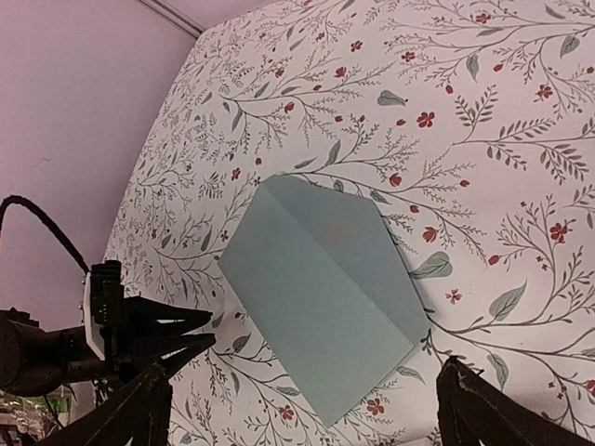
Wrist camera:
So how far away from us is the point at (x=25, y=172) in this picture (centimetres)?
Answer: 50.1 cm.
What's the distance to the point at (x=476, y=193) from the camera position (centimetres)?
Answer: 20.7 cm.
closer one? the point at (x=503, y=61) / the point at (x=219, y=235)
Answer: The point at (x=503, y=61).
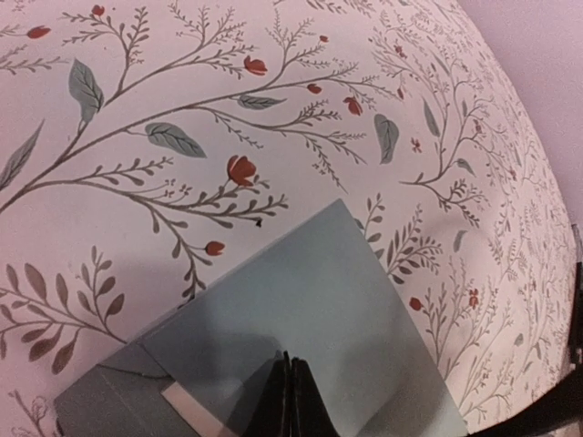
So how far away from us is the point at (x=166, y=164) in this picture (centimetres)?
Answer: 9.7 cm.
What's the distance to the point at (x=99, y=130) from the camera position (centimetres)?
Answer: 8.8 cm.
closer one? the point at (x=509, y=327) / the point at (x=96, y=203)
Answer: The point at (x=96, y=203).
